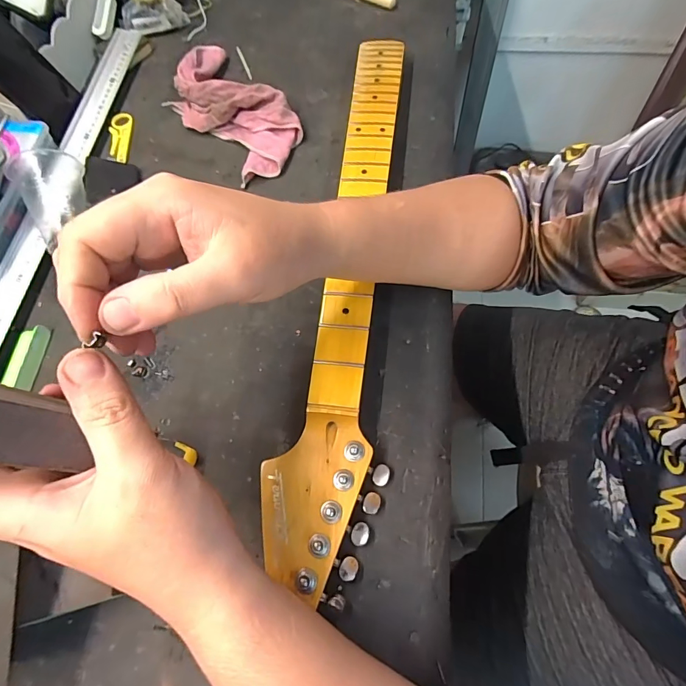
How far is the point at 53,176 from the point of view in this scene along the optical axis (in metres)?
0.392

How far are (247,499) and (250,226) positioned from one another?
0.746 ft

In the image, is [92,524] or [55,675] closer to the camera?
[92,524]

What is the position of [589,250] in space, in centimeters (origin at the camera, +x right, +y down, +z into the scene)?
(19.7, -7.4, 31.7)

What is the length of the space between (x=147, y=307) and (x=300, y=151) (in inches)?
14.05

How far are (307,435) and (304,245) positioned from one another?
15.7cm

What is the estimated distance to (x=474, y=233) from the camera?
0.326 metres

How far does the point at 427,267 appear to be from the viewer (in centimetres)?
32.5

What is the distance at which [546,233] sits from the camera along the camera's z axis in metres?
0.339

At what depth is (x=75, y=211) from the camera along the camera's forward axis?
1.344ft

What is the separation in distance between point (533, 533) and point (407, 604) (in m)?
0.304

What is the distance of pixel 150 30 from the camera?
557 mm

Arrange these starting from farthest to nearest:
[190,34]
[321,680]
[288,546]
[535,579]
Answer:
1. [190,34]
2. [535,579]
3. [288,546]
4. [321,680]

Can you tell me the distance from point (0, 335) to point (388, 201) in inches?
15.37

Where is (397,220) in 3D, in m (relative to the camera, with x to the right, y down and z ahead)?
(0.040, -0.090, 0.291)

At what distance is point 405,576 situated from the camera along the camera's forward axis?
300 millimetres

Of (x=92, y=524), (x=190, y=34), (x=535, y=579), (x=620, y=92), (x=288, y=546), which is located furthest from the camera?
(x=620, y=92)

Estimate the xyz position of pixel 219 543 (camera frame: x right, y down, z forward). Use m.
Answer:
(-0.064, 0.104, 0.206)

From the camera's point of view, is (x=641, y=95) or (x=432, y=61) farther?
(x=641, y=95)

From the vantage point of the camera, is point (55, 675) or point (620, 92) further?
point (620, 92)

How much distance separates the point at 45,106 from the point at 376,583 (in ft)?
1.999

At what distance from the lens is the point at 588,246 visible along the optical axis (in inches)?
12.40

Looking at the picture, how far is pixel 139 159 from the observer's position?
0.479m
